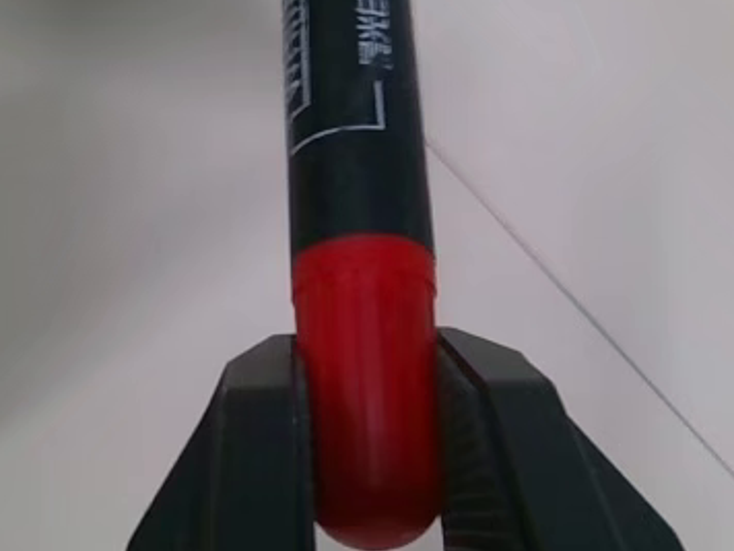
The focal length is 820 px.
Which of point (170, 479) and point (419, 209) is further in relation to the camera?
point (419, 209)

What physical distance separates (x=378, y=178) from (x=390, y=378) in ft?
0.08

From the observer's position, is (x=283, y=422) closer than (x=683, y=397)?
Yes

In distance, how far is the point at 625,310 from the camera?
26.0cm

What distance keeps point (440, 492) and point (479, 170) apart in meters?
0.17

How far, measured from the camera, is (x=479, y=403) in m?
0.08

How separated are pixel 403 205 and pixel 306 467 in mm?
38

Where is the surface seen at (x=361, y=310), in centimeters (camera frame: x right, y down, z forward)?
(-0.1, 0.4, 9.0)

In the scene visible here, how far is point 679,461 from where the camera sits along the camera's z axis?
0.24m

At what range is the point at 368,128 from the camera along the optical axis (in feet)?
0.32

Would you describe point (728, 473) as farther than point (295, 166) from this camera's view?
Yes

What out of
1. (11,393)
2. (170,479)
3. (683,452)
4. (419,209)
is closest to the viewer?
(170,479)

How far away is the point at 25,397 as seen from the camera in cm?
14.3

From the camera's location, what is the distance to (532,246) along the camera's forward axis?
0.819 ft

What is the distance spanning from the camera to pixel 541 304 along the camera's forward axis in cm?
24.1

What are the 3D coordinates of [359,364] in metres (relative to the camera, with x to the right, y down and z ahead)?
(-0.001, 0.010, 0.088)

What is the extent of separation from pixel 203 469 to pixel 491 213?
0.19 meters

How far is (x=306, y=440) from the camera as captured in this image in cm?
7.3

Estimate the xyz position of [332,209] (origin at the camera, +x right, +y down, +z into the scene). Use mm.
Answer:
(-4, -8, 95)

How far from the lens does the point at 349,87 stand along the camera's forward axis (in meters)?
0.10

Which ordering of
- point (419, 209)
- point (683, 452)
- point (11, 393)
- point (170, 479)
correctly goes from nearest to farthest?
1. point (170, 479)
2. point (419, 209)
3. point (11, 393)
4. point (683, 452)
